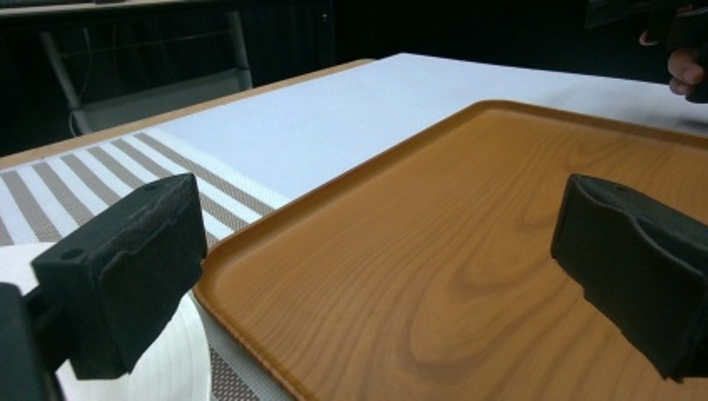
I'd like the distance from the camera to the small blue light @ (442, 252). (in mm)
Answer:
not found
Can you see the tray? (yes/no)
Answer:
yes
